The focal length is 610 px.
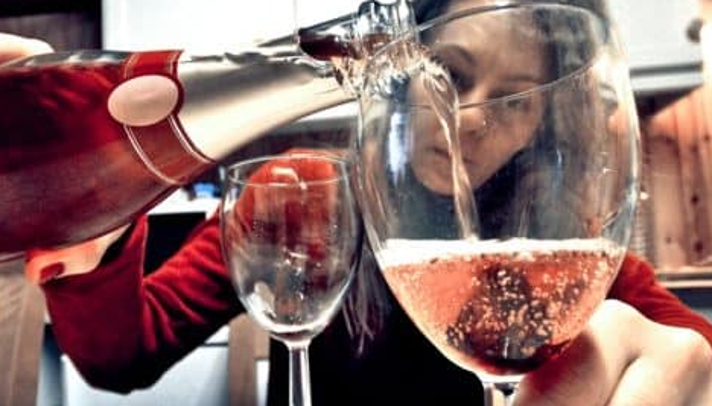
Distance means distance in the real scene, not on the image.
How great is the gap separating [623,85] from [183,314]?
649mm

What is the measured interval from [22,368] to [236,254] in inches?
14.1

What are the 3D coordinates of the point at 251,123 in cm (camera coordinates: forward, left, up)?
(43, 7, 6)

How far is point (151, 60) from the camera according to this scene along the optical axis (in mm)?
412

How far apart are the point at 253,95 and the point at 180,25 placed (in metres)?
1.61

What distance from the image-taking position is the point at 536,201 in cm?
21

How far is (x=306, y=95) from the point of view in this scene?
42 cm

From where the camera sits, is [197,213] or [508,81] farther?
[197,213]

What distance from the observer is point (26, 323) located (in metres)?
0.58

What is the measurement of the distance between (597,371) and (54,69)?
38 cm

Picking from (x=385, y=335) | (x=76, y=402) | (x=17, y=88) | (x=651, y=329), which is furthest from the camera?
(x=76, y=402)

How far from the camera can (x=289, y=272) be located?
1.20 ft

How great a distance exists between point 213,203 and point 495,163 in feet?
4.77

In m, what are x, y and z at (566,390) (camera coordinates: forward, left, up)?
(0.22, -0.07, -0.07)

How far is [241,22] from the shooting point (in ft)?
6.07

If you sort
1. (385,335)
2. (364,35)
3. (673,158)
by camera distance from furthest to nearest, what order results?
(673,158) > (385,335) > (364,35)

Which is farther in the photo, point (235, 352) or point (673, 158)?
point (673, 158)

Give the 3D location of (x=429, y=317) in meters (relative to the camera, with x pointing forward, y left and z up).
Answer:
(0.23, -0.03, -0.04)

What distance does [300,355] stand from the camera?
365 mm

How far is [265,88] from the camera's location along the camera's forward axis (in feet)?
1.36

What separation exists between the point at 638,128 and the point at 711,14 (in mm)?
1835

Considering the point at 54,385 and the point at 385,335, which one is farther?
the point at 54,385

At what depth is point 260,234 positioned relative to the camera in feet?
1.20
